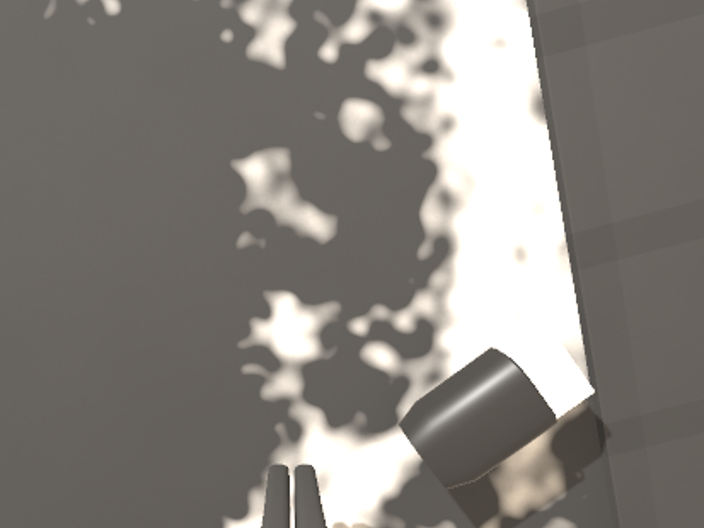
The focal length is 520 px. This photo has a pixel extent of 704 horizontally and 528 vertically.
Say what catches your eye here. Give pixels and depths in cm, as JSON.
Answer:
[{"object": "plug", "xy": [493, 407], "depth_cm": 10.9}]

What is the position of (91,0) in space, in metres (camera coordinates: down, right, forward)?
(-0.053, -0.053, 0.102)

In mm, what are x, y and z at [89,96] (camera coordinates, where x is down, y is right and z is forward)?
(-35, -54, 104)

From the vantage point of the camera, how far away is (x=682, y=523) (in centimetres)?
13.4

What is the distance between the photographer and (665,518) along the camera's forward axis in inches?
5.25

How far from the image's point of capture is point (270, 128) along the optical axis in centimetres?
11.1

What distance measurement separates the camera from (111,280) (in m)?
0.108

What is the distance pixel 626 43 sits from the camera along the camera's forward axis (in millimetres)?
119

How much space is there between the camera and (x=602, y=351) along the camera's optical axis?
0.412ft

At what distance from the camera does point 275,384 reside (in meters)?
0.117

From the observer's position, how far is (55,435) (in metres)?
0.110
